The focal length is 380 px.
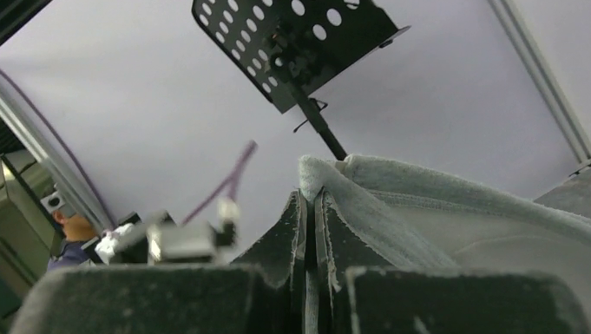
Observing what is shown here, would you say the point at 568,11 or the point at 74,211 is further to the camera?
the point at 74,211

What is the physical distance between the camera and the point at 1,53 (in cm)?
85.6

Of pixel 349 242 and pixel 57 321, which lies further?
pixel 349 242

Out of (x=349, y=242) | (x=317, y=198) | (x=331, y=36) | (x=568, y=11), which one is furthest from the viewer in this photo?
(x=568, y=11)

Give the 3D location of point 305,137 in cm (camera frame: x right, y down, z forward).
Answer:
(2.5, -6.6, 84.0)

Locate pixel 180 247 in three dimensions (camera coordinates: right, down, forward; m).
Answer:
(-0.079, 0.056, 0.267)

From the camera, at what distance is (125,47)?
2.699ft

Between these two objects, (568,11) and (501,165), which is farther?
(501,165)

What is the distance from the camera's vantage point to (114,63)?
2.740 feet

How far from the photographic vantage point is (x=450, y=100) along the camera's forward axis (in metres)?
0.784

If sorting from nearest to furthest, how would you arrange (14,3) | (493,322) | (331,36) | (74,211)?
(493,322) → (331,36) → (74,211) → (14,3)

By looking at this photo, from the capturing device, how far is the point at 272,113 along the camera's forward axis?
832 mm

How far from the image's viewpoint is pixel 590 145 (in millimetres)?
743

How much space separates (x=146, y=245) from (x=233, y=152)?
1.773ft

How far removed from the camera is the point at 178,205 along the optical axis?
908 mm

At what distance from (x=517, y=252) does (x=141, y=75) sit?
0.826 m

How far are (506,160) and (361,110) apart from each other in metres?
0.342

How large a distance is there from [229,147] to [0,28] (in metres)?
2.779

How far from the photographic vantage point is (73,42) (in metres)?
0.832

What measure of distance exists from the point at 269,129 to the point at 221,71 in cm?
16.2

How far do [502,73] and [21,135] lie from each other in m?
1.058

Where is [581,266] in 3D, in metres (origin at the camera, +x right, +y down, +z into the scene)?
(0.159, 0.055, 0.199)

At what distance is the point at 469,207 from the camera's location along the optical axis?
0.186m
